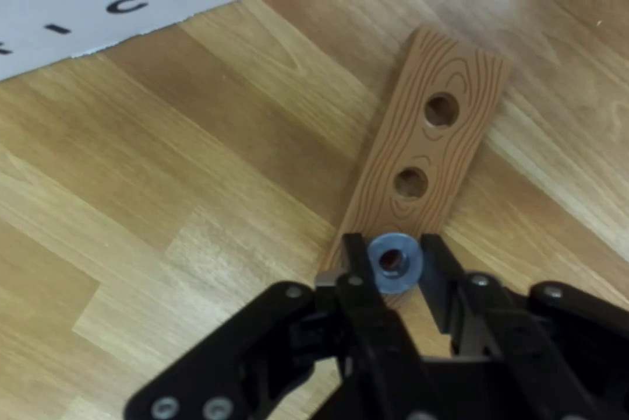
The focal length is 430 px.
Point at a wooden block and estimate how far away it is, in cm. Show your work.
Location: (426, 148)
Endpoints: (371, 146), (461, 182)
Apparent size = √((461 - 371)² + (182 - 146)²) = 97 px
Physical size ≈ 4.1 cm
Distance = focal length · physical size / apparent size = 430 · 4.1 / 97 = 18.2 cm
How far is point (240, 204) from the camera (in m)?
0.179
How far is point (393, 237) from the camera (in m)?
0.171
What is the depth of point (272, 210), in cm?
18.0
